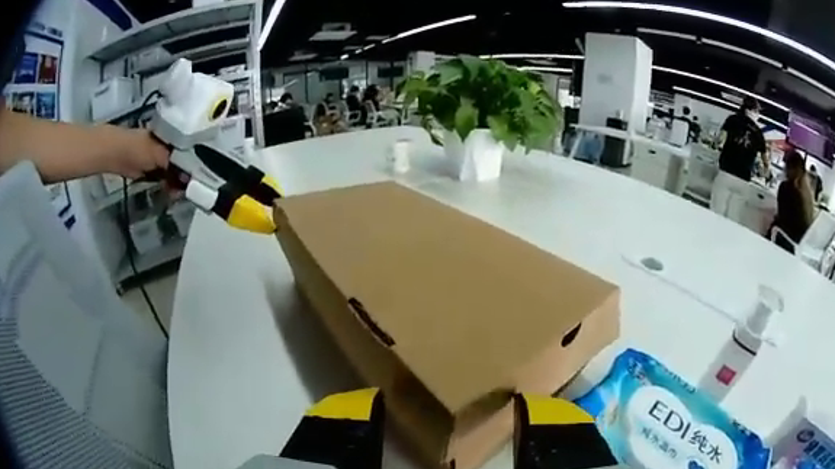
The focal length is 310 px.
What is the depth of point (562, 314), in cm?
13.8
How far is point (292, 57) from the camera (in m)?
4.733
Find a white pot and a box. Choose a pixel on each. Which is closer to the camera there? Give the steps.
White pot: pixel (475, 158), depth: about 68.0 cm
Box: pixel (456, 317), depth: about 13.3 cm
Depths: 13.3 < 68.0
Closer to the camera: box
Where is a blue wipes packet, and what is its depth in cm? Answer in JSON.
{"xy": [660, 426], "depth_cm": 14.3}
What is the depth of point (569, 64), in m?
5.070
